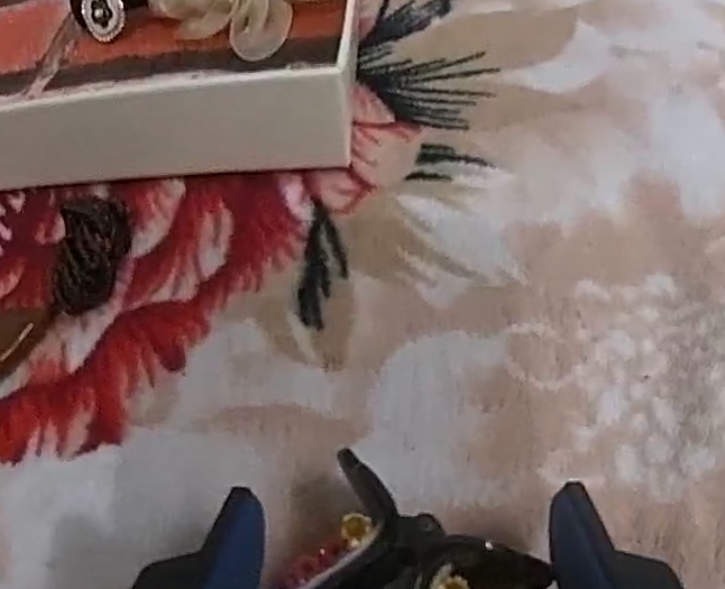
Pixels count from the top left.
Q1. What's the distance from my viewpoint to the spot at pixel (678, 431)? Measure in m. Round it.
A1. 0.14 meters

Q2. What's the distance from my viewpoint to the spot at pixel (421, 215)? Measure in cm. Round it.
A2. 19 centimeters

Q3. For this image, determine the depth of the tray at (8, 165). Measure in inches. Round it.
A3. 7 inches

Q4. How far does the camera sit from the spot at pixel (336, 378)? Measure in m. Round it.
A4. 0.16 meters

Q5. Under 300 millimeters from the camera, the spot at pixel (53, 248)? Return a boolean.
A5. true

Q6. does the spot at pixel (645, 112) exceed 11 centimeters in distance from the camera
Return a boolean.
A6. true

